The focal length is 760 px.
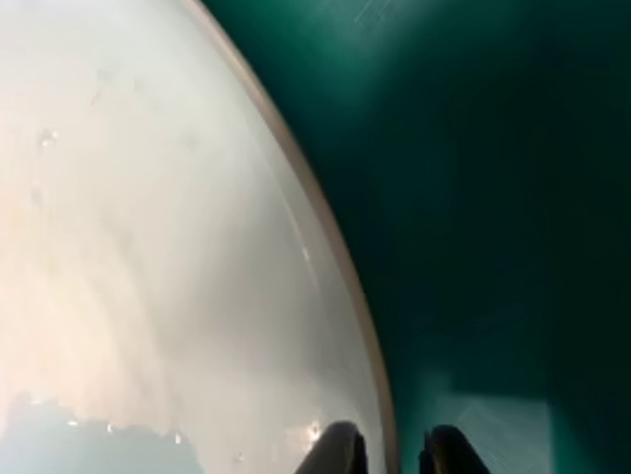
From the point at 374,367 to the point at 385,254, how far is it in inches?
0.67

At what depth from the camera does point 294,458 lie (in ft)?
0.389

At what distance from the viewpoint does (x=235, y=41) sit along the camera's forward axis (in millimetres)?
104

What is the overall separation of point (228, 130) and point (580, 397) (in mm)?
61

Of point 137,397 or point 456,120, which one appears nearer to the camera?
point 456,120

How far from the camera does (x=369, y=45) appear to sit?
0.324ft

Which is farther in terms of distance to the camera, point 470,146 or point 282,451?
point 282,451

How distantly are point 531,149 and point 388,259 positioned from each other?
0.025 meters

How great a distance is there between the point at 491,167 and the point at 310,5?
3.2 centimetres

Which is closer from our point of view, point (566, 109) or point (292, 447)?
point (566, 109)

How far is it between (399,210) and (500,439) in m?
0.037

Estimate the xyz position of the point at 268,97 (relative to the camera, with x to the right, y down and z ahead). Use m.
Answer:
(-0.006, -0.019, 0.104)

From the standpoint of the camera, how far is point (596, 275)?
99 millimetres

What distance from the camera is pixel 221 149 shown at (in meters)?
0.106

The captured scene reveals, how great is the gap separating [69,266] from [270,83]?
1.68 inches

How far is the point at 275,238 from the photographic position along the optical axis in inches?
4.24

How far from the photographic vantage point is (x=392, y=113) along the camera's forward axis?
0.328 ft

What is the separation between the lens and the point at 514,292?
0.338 feet

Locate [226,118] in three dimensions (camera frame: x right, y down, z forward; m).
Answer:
(-0.012, -0.016, 0.105)

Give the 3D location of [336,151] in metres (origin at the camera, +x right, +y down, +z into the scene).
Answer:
(0.003, -0.012, 0.104)

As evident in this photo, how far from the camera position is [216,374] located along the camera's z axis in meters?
0.118
